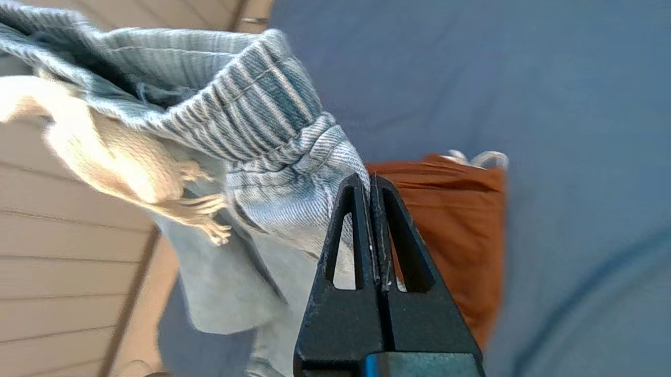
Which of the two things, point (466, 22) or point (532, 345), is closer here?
point (532, 345)

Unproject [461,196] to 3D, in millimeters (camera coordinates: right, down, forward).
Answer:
(148, 10, 399)

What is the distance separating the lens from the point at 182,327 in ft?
1.952

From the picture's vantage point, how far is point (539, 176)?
40.4 cm

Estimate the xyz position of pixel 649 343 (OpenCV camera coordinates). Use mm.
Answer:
(297, 147, 317)

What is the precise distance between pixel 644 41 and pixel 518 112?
0.155 m

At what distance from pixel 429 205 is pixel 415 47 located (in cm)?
26.2

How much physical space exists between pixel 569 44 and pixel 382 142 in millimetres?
271

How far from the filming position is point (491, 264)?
1.227ft

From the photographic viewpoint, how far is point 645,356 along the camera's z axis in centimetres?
31.6

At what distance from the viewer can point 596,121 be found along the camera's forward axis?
1.297ft

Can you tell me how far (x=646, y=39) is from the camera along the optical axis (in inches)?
15.67

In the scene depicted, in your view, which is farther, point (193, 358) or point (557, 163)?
point (193, 358)

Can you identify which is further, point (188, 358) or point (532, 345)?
point (188, 358)

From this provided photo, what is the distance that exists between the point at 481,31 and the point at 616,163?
249 mm

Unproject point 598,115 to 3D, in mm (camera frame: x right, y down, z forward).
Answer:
(311, -87, 396)

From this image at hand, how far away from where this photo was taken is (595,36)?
1.383ft

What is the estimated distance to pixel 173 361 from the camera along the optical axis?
0.587 m

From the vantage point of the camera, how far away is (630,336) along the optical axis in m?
0.324

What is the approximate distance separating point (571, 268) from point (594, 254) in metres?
0.027

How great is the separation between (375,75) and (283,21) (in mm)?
243
